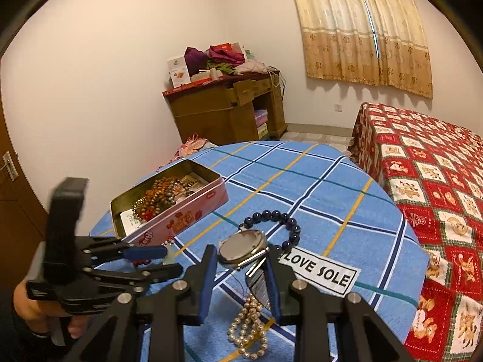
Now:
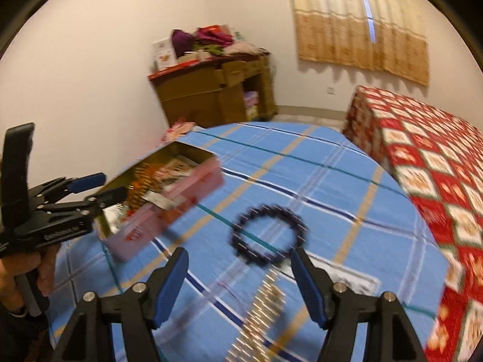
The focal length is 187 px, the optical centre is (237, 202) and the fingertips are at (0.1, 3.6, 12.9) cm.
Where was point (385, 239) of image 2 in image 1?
[368, 237]
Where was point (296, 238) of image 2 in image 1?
[290, 237]
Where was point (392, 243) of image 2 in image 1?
[374, 240]
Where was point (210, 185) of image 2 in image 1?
[213, 201]
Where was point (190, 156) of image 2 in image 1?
[201, 174]
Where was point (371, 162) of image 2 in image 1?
[363, 175]
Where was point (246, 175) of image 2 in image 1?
[252, 186]
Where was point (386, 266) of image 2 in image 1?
[366, 259]
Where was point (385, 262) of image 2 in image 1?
[366, 256]
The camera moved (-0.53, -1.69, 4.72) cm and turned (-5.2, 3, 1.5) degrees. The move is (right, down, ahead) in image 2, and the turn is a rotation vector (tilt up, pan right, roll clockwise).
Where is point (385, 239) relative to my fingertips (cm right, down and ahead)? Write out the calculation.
Match in image 1: (368, 237)
Lens distortion: too large to triangulate
Depth ~ 14.5 cm
Right of the camera ~ 15.5 cm
Down from the camera ~ 3.8 cm
Offset = (right, down, depth) - fingertips = (15.5, 3.8, 14.5) - (0.1, 3.6, 12.9) = (15.4, 0.2, 1.6) cm
Would the fingertips close on that exact spot? no
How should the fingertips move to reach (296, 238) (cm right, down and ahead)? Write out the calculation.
Match in image 1: (290, 237)
Lens distortion: small
Corrected for the turn = (290, 237) rotated by (5.2, -3, -1.5) degrees = (280, 218)
Disparity in y = 218 - 238 = -20 px
Pixels from centre = 218 - 202 = 16 px
Depth = (focal length * move down - pixels from centre * move ahead) / disparity = (187 * (-1.69) - 16 * 4.72) / (-20) = (-316.03 - 75.52) / (-20) = -391.55 / (-20) = 19.6 cm
Right of the camera ~ 6.5 cm
Down from the camera ~ 4.0 cm
Offset = (right, down, depth) - fingertips = (6.5, 4.0, 19.6) - (0.1, 3.6, 12.9) = (6.4, 0.4, 6.7) cm
Would the fingertips close on that exact spot? no
